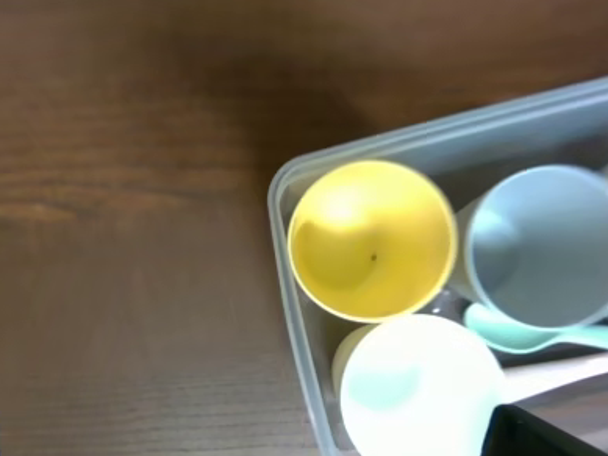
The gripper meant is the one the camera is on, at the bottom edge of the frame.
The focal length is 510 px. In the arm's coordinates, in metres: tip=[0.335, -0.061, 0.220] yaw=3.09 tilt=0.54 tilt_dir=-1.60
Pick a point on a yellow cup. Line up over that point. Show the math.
Yellow cup: pixel (374, 222)
Spot straight below the gripper: (231, 337)
Offset right in the image ≈ 0.080 m
Offset up in the image ≈ 0.068 m
Image right, in the arm's axes = (cos(yaw), sin(yaw)) = (cos(3.09), sin(3.09)) = (-0.999, 0.052)
Image up, in the arm's axes = (-sin(yaw), cos(yaw)) = (-0.052, -0.999)
Move = offset right × image right + offset up × image up = 0.080 × (-0.999, 0.052) + 0.068 × (-0.052, -0.999) = (-0.083, -0.064) m
New position = tip + move = (0.335, -0.061) + (-0.083, -0.064) = (0.252, -0.125) m
Length of the move = √((-0.083)² + (-0.064)²) = 0.105 m
Lined up to begin with (within 0.02 m)? 0.105 ≥ 0.02, so no
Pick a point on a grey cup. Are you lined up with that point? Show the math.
Grey cup: pixel (544, 263)
Spot straight below the gripper: (231, 337)
Offset right in the image ≈ 0.164 m
Offset up in the image ≈ 0.046 m
Image right, in the arm's axes = (cos(yaw), sin(yaw)) = (cos(3.09), sin(3.09)) = (-0.999, 0.052)
Image up, in the arm's axes = (-sin(yaw), cos(yaw)) = (-0.052, -0.999)
Move = offset right × image right + offset up × image up = 0.164 × (-0.999, 0.052) + 0.046 × (-0.052, -0.999) = (-0.166, -0.037) m
New position = tip + move = (0.335, -0.061) + (-0.166, -0.037) = (0.169, -0.098) m
Length of the move = √((-0.166)² + (-0.037)²) = 0.170 m
Lined up (within 0.02 m)? 0.170 ≥ 0.02, so no
